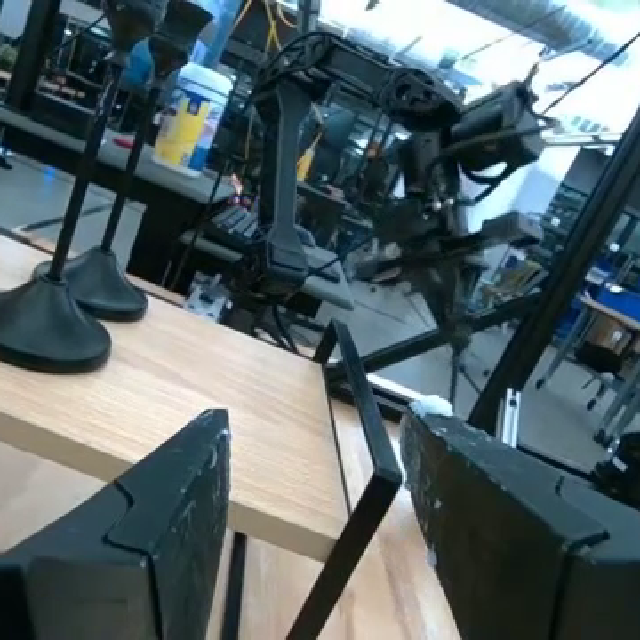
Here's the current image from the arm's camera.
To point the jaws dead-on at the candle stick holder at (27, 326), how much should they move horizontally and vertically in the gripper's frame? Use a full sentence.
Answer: The alignment correction needed for the candle stick holder at (27, 326) in the end effector's frame is 0.111 m left and 0.030 m down.
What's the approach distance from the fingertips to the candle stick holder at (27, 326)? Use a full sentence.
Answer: The approach depth from the fingertips to the candle stick holder at (27, 326) is about 0.137 m.
